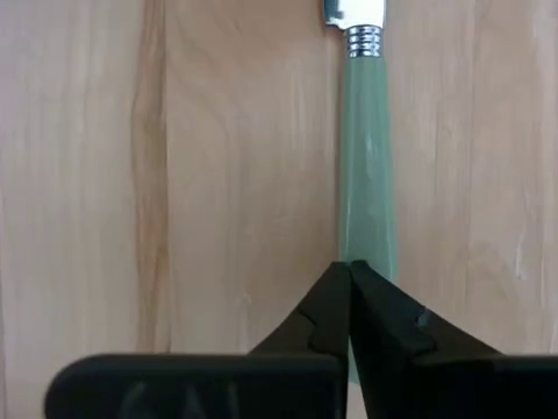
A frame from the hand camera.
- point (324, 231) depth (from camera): 100 mm
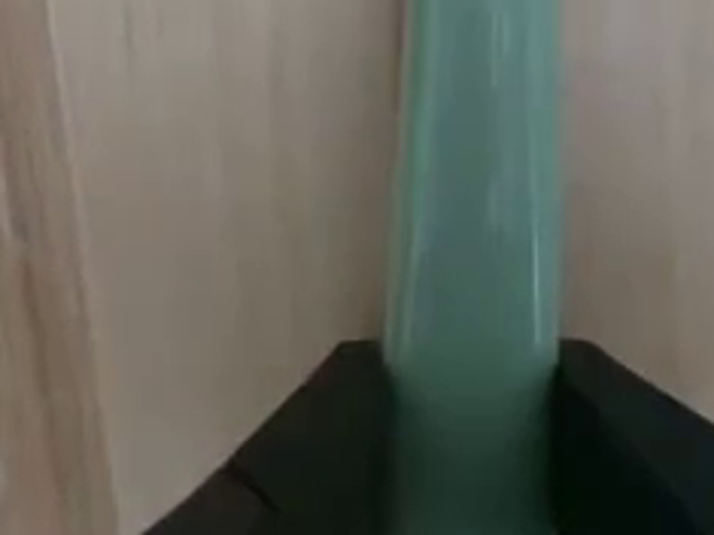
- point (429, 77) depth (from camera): 92 mm
